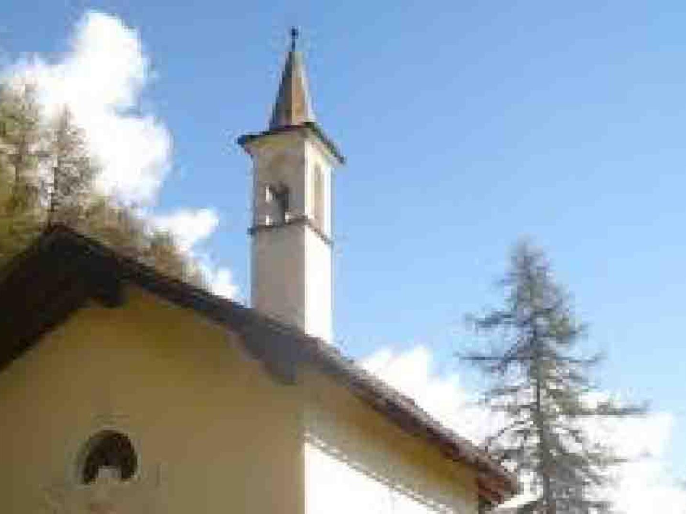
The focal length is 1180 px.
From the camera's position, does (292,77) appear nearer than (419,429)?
No

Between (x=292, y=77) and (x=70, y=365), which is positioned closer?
(x=70, y=365)

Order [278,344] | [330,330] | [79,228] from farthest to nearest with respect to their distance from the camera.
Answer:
[79,228]
[330,330]
[278,344]

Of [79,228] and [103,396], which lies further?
[79,228]

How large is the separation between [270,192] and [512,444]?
11.8 metres

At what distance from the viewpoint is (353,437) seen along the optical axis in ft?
40.7

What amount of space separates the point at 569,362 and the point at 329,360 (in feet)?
55.5

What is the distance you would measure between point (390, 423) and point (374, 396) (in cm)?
136

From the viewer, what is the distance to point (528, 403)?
2632cm

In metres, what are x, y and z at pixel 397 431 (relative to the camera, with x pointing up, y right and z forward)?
(-1.96, 0.61, 13.21)

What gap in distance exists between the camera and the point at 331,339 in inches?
661

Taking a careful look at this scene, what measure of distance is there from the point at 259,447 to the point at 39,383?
122 inches

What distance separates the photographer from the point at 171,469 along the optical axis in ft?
39.3

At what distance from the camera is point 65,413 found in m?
12.9

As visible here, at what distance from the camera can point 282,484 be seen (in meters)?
11.4

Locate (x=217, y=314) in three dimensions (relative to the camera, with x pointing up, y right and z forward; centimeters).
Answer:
(-57, -124, 1170)

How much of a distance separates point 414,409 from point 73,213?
19194 mm

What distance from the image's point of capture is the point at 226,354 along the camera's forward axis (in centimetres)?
1217

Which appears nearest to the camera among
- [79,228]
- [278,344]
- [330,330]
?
[278,344]

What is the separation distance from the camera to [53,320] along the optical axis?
13374mm

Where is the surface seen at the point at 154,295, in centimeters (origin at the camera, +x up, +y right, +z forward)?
(-41, -199, 1249)

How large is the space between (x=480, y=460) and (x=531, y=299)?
14.2m

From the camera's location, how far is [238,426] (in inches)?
466
